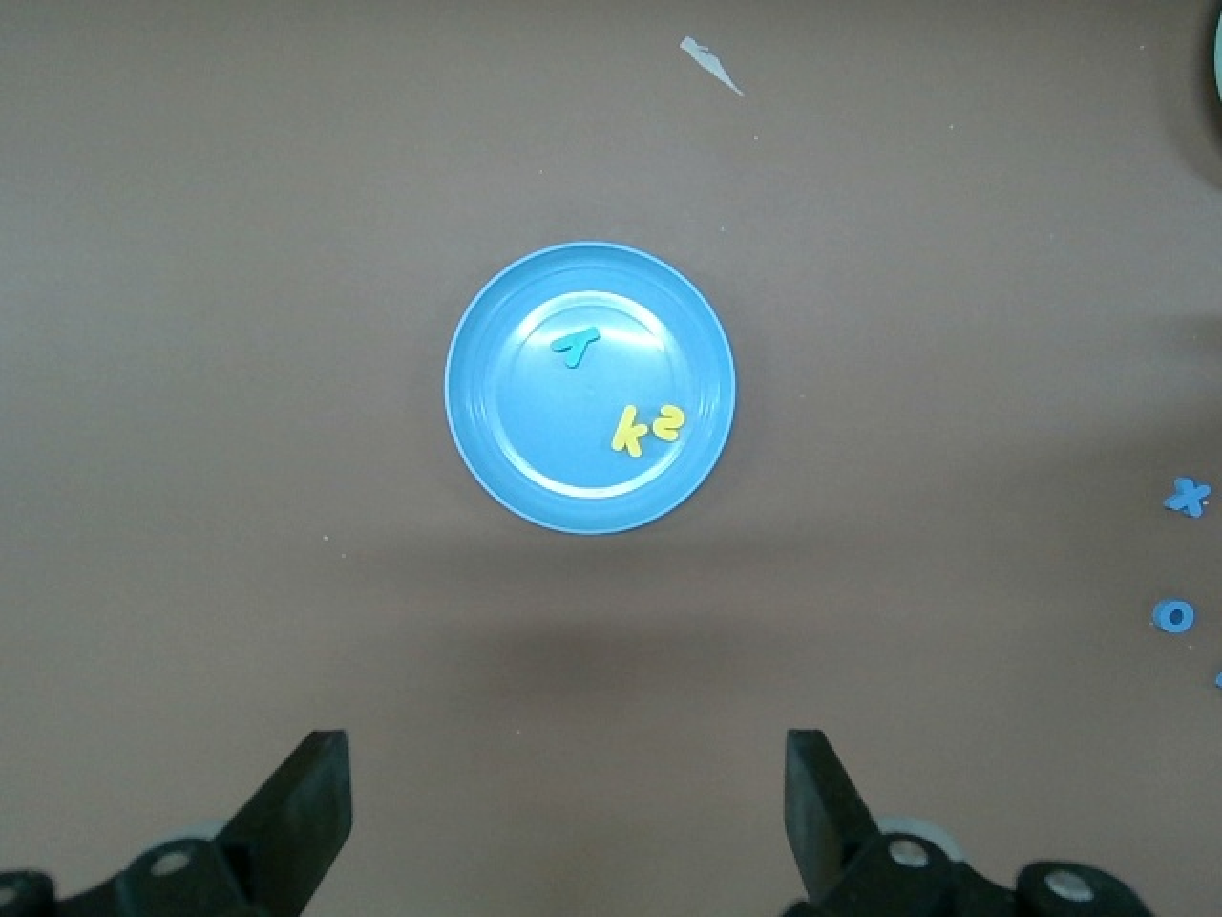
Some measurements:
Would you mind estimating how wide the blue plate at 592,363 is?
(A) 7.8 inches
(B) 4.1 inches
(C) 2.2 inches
A
